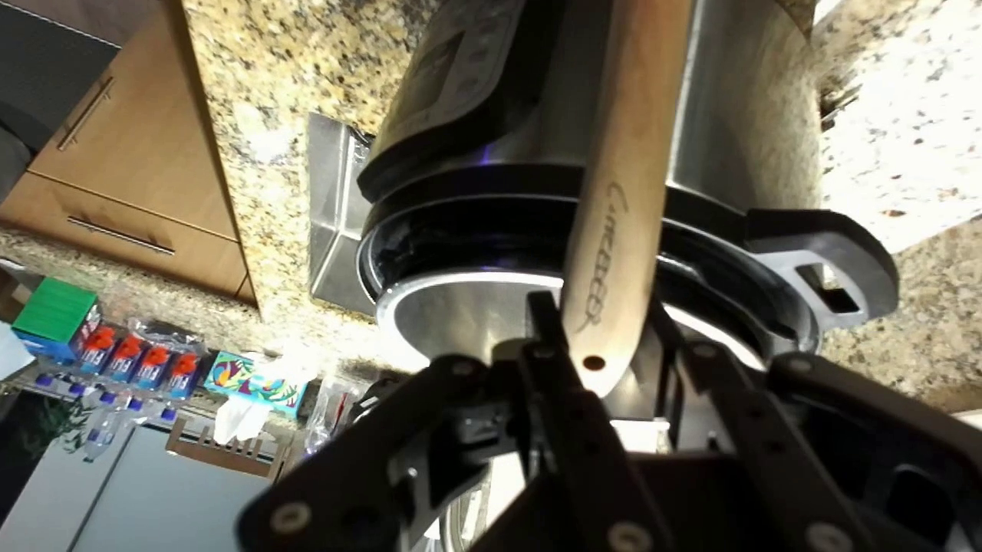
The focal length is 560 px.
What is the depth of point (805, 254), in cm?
19.8
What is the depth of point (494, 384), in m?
0.12
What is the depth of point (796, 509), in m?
0.07
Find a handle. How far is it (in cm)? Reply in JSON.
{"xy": [110, 81], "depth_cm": 124.5}
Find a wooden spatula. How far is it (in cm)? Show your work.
Position in the image: (611, 251)
Opposite edges: (582, 187), (663, 201)
Apparent size = sqrt((663 - 582)^2 + (201 - 187)^2) = 82 px
Actual size ≈ 2.1 cm
Distance = focal length * actual size / apparent size = 560 * 2.1 / 82 = 14.3 cm
